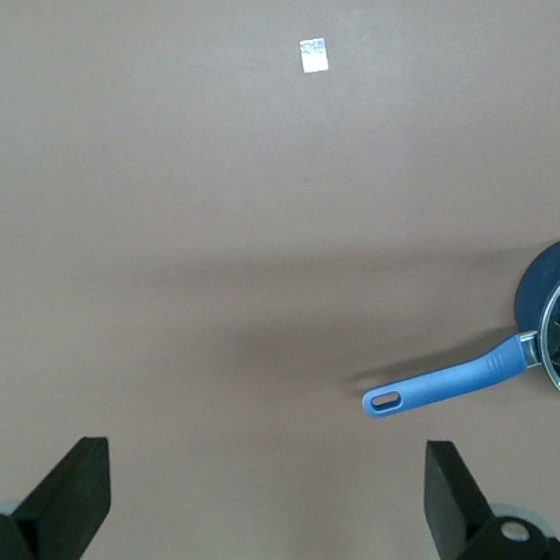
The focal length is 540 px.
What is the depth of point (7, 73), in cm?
54.0
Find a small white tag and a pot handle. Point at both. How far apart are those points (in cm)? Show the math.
Small white tag: at (313, 49), depth ≈ 52.9 cm
Pot handle: at (515, 353), depth ≈ 50.3 cm
Gap across the image ≈ 35.1 cm
Depth gap = 52.9 − 50.3 = 2.6 cm
Distance = √(gap across the image² + depth gap²) = √(35.1² + 2.6²) = 35.2 cm
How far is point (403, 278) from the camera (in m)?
0.570
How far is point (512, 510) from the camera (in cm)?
61.8
